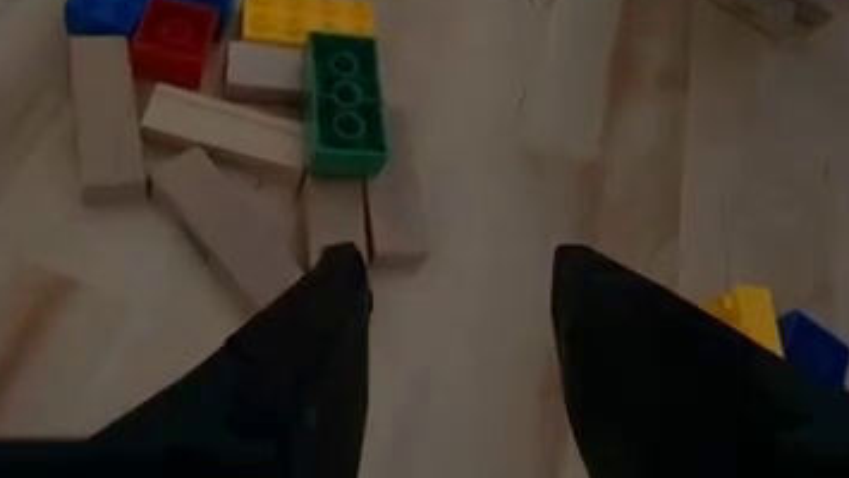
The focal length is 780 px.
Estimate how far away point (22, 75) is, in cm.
34.1
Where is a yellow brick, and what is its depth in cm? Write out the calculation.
Pixel: (288, 13)
Edge pixels: (246, 12), (374, 23)
Size in the image = √((374 - 246)² + (23 - 12)²) = 128 px
Physical size ≈ 6.3 cm
Depth = focal length · physical size / size in the image = 780 · 6.3 / 128 = 38.4 cm
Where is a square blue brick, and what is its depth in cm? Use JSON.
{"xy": [101, 10], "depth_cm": 34.7}
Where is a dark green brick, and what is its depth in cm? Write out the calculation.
Pixel: (347, 135)
Edge pixels: (308, 106), (382, 103)
Size in the image = √((382 - 308)² + (106 - 103)²) = 74 px
Physical size ≈ 3.3 cm
Depth = focal length · physical size / size in the image = 780 · 3.3 / 74 = 34.8 cm
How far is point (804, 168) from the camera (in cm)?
45.6
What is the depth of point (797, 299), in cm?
40.2
